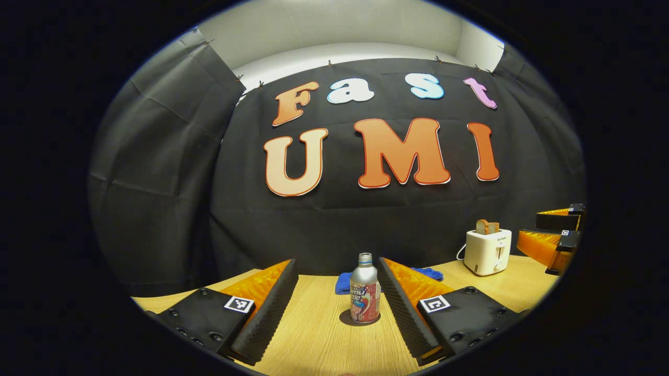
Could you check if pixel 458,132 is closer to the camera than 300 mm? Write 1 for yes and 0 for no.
0
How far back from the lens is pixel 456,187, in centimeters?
53.9 cm
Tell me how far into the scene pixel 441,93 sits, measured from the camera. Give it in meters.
0.583 m
